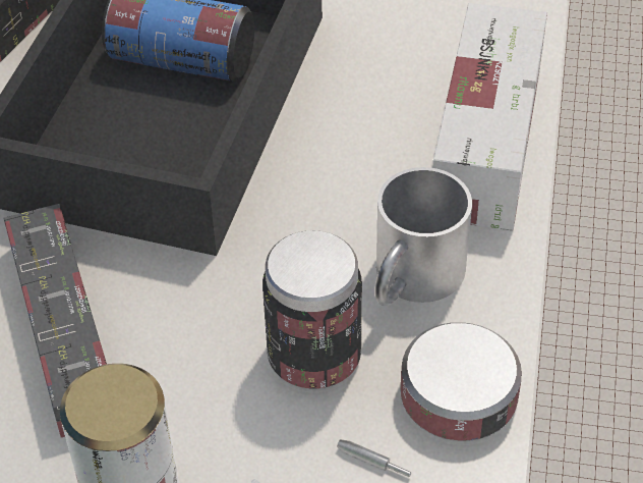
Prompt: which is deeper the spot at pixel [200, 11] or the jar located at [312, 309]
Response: The spot at pixel [200, 11] sits farther back.

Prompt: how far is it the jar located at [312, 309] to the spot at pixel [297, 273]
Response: Roughly 27 mm in a straight line.

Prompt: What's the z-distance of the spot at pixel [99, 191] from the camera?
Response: That's 1105 mm.

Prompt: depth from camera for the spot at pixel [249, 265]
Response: 1117 mm.

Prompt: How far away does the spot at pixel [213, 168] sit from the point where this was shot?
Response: Depth: 1083 mm.

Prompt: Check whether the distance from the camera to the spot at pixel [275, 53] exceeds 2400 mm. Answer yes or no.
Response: no

